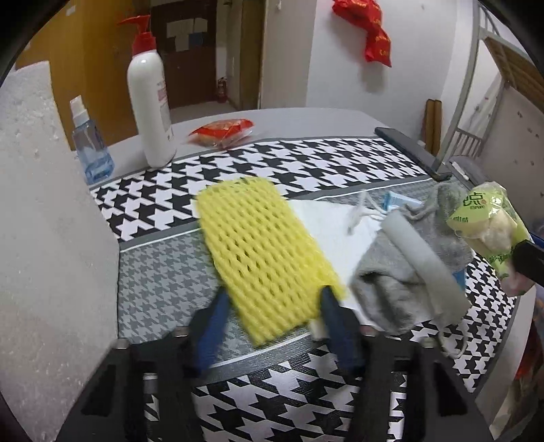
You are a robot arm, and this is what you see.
The camera is separated from point (382,86) by 108.8 centimeters.
Point (143,330) is at a depth of 10.6 centimeters.
Looking at point (181,180) and point (315,110), the camera sits closer to point (181,180).
